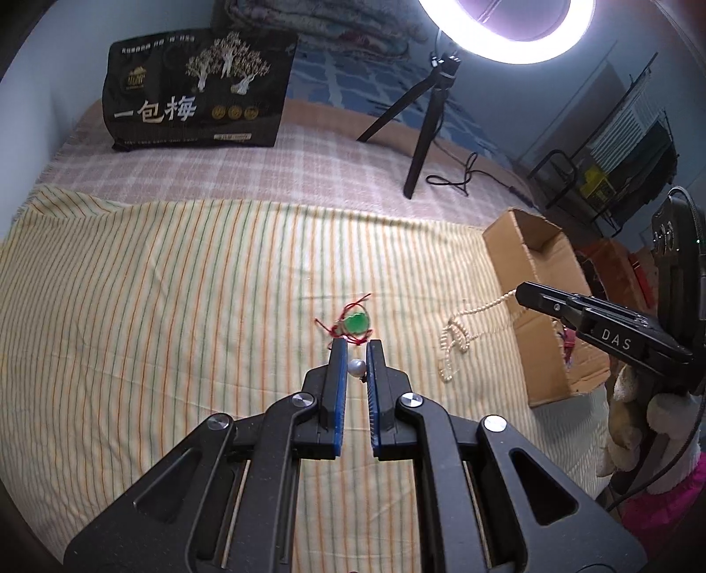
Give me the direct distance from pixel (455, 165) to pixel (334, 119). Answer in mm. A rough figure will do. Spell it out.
two hundred thirty-seven millimetres

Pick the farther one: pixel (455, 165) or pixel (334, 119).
pixel (455, 165)

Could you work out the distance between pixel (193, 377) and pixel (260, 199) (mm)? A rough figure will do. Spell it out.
one hundred seventy-eight millimetres

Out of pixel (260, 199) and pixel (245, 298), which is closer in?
pixel (245, 298)

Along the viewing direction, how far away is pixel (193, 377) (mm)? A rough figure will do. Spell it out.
one hundred fifty-seven millimetres

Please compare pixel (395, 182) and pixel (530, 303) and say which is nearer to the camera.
pixel (530, 303)

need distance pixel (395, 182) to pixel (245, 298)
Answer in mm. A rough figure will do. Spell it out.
two hundred fifty-four millimetres

